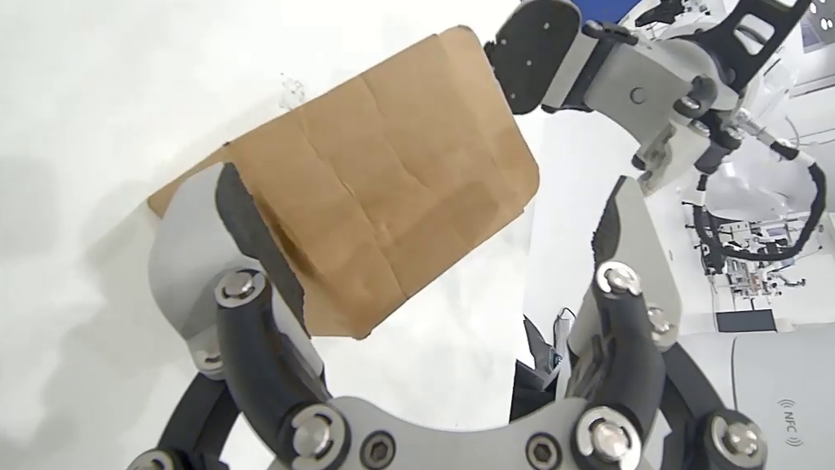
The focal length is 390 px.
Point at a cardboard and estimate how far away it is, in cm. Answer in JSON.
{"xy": [387, 177], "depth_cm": 13.7}
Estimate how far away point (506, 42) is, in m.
0.190
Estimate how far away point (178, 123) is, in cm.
17.7
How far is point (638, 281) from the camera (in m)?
0.085
